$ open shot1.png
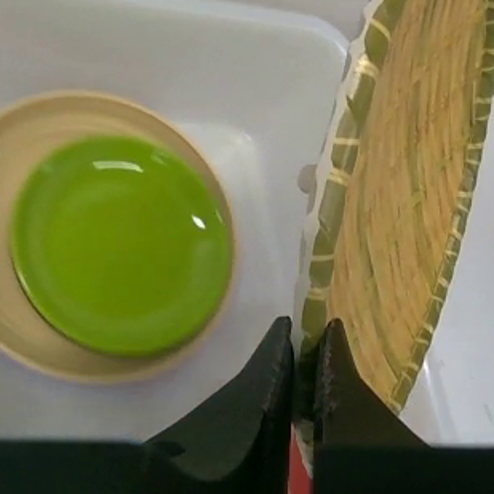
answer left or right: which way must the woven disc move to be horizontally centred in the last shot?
left
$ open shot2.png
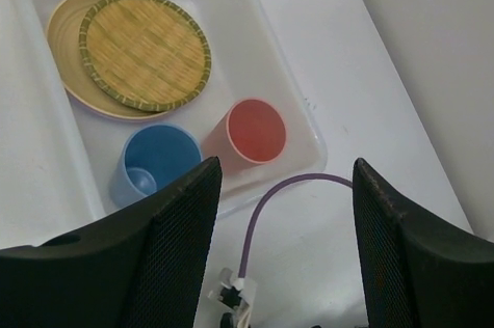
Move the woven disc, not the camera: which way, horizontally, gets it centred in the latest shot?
right
